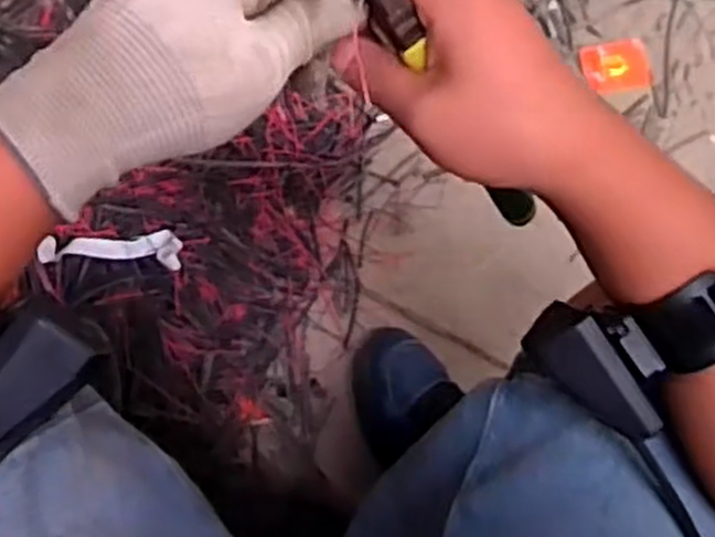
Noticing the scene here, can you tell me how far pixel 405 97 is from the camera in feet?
1.175

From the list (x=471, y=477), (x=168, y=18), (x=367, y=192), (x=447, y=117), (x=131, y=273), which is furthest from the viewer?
(x=367, y=192)

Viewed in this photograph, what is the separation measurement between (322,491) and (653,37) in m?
0.607

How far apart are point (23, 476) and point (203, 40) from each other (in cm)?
21.3

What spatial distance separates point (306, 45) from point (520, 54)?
0.085 metres

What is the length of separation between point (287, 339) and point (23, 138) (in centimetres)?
58.9

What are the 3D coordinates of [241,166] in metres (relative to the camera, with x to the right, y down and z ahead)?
(-0.111, -0.097, 0.834)

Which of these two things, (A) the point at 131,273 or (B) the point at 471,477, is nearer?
(B) the point at 471,477

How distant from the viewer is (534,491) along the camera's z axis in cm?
49.1

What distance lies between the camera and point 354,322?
884mm

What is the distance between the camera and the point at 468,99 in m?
0.352

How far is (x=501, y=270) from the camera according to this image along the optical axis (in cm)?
91.9

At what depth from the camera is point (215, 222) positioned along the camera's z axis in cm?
83.2

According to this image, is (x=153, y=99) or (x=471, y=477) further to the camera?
(x=471, y=477)

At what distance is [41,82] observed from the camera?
295 millimetres

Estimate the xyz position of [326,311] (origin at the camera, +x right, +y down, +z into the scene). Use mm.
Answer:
(-32, 42, 877)

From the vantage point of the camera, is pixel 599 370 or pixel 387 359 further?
pixel 387 359

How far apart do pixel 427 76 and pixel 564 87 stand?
55mm

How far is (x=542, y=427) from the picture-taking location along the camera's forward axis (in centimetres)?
49.0

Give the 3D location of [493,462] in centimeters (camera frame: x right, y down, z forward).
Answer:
(7.9, 11.3, 51.5)

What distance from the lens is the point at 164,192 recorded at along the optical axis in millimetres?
828

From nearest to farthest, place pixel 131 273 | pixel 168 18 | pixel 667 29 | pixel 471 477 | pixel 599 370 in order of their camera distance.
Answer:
pixel 168 18, pixel 599 370, pixel 471 477, pixel 131 273, pixel 667 29

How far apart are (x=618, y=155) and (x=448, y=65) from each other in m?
0.078
